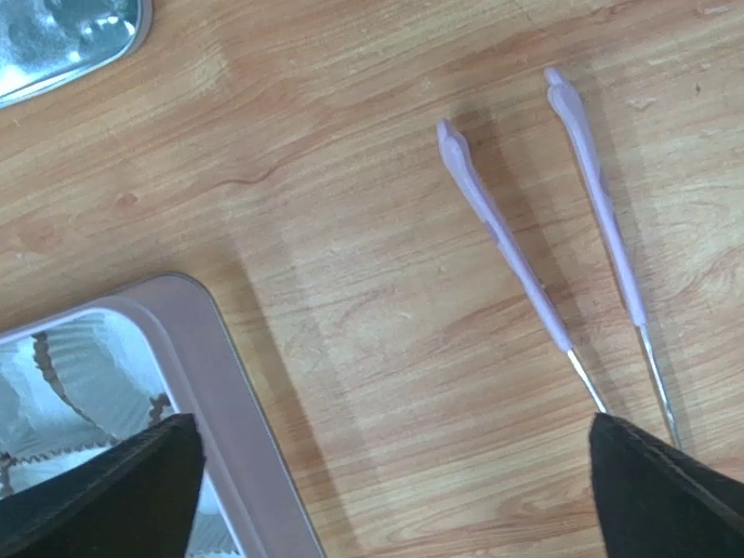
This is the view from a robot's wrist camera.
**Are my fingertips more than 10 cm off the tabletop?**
yes

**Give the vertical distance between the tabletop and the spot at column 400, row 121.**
0.0 cm

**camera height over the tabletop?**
27.8 cm

